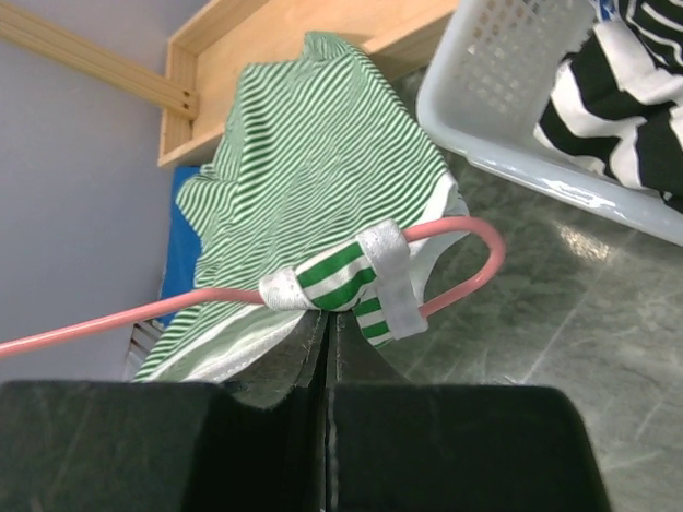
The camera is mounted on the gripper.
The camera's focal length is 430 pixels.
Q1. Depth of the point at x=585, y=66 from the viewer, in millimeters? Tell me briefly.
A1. The distance from the camera to the point at x=585, y=66 is 250 millimeters.

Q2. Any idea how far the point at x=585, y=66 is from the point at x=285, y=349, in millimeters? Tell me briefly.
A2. Measured in 3D, the distance from the point at x=585, y=66 to the point at x=285, y=349 is 258 millimeters.

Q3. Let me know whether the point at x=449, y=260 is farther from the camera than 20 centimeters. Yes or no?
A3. Yes.

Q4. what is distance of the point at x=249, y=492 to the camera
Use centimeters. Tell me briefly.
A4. In this image, the depth of the point at x=249, y=492 is roughly 4.7 centimeters.

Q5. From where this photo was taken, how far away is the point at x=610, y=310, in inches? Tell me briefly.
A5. Relative to the camera, the point at x=610, y=310 sits at a depth of 12.0 inches.

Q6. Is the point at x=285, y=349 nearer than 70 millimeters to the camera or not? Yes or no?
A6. No.

